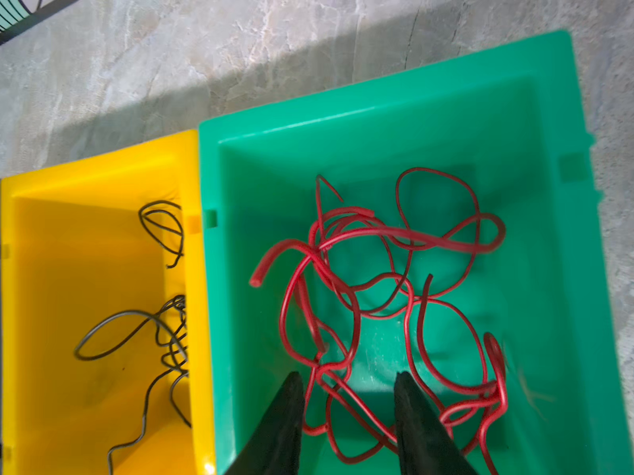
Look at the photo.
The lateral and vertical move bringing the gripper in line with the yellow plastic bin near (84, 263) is 6.1 in left and 0.1 in up.
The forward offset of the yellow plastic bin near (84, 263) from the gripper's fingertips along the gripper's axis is 2.9 in.
